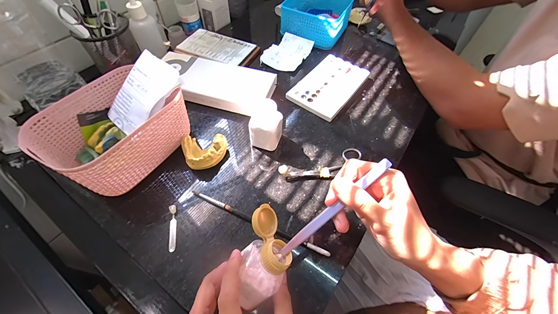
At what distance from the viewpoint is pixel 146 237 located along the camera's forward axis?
28.4 cm

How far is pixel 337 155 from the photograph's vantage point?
363 mm

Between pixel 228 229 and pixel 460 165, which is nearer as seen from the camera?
pixel 228 229

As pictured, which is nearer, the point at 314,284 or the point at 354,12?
the point at 314,284

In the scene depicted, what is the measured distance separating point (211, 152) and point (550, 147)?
608mm

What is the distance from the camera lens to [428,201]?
2.378 feet

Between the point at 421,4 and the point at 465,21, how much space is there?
140 mm

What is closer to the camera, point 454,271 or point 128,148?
point 454,271

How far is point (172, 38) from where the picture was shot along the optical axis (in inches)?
20.73

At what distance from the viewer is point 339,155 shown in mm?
361

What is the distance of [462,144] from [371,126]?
38.2cm

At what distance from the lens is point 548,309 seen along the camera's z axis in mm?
225

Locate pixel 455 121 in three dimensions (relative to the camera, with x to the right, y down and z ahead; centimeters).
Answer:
(30.0, -6.1, 40.0)

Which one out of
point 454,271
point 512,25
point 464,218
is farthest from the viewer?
point 464,218

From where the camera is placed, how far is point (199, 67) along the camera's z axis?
0.439 meters

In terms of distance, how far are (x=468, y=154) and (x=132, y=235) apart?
2.430 feet

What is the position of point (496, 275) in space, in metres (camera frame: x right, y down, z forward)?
(0.225, 0.123, 0.244)

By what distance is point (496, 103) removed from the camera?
0.347 m

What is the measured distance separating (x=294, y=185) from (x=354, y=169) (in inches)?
4.76

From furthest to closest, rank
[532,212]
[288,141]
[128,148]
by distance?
[532,212] → [288,141] → [128,148]

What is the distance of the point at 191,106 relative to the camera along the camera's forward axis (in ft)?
1.342

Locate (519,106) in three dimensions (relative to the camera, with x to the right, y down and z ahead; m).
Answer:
(0.338, -0.071, 0.331)

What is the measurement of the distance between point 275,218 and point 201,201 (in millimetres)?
124
